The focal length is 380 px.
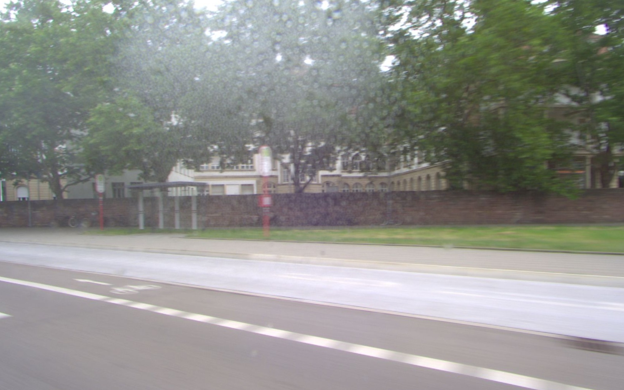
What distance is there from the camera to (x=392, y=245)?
12.0 metres

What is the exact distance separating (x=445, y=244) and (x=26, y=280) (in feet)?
36.5

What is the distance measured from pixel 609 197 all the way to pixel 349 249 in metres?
24.5

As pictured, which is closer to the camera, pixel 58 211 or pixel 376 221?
pixel 376 221

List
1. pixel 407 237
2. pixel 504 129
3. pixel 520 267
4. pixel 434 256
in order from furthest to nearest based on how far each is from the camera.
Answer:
pixel 504 129 > pixel 407 237 > pixel 434 256 > pixel 520 267

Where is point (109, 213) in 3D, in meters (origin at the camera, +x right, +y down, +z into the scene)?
(-16.14, 1.45, 29.95)

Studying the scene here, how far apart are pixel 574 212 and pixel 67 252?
1188 inches

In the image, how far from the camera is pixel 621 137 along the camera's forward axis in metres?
22.4

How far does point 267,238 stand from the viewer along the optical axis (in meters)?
14.7

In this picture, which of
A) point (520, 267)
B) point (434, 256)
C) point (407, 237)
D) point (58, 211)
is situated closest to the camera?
point (520, 267)

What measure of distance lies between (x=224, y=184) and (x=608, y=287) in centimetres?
5506

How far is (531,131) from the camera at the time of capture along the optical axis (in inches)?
912

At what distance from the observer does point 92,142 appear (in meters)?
21.1

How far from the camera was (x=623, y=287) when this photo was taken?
21.9 feet

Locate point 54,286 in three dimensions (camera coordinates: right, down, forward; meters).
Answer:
(-5.58, 1.90, 8.06)

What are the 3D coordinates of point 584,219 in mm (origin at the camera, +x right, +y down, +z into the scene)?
(18955, 1619, 26284)

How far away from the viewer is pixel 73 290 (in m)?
7.57

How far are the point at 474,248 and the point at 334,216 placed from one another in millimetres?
16469

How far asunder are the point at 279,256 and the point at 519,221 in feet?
71.1

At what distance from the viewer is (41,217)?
31.8 metres

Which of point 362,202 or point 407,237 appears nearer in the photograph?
point 407,237

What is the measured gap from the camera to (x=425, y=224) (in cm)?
2630

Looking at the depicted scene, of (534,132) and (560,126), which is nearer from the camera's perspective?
(534,132)
